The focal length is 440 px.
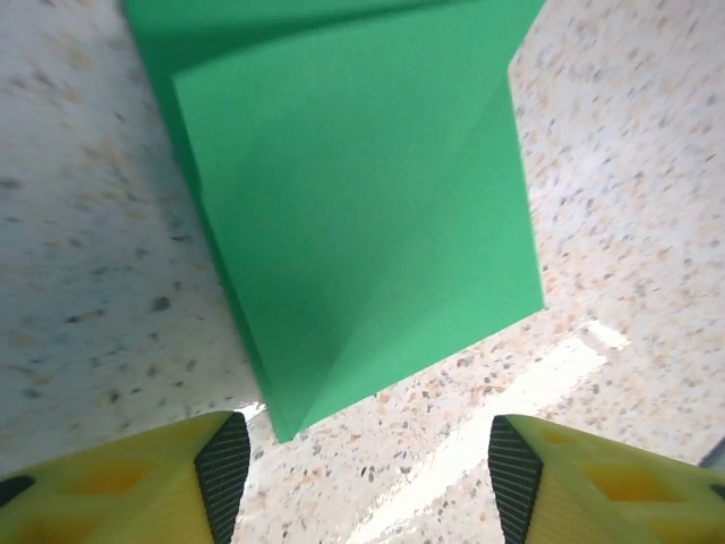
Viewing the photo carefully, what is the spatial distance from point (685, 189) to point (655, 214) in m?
0.019

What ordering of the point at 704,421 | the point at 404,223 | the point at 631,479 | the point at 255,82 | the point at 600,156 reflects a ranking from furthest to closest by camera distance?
the point at 704,421 > the point at 600,156 > the point at 404,223 > the point at 255,82 > the point at 631,479

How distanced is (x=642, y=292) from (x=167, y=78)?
0.174 metres

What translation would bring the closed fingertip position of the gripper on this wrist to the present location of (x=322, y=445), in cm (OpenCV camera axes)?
(-1.2, 1.4, 2.9)

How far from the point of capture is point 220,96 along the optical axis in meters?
0.095

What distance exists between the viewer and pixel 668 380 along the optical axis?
18.4 cm

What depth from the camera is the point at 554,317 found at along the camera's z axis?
0.151 meters

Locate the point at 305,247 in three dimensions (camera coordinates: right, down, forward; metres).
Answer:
(-0.014, -0.006, 0.109)

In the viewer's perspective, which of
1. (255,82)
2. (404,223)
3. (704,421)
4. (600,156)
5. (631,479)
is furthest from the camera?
(704,421)

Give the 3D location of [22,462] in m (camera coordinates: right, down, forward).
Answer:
(-0.073, 0.041, 0.093)

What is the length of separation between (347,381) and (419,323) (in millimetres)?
27

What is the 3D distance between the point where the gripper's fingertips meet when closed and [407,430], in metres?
0.044

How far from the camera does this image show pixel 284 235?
10.6 centimetres

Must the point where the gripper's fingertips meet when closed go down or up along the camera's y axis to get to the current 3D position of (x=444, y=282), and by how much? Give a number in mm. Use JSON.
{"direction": "up", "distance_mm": 31}

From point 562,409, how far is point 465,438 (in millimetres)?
43

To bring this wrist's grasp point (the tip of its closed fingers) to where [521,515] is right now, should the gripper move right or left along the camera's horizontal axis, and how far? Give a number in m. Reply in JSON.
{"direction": "right", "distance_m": 0.027}

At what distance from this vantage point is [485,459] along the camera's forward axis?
148 mm

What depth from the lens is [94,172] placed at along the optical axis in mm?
90

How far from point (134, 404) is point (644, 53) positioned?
0.187m

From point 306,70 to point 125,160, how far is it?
44 millimetres

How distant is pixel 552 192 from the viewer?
0.141m

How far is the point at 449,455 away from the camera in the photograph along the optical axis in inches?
5.55

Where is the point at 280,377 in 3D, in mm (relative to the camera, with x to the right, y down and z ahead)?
(-21, 27, 113)

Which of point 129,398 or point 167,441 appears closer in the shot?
point 167,441

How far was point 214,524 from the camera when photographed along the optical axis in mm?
78

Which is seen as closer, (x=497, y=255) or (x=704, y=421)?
(x=497, y=255)

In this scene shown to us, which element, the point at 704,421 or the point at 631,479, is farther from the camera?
the point at 704,421
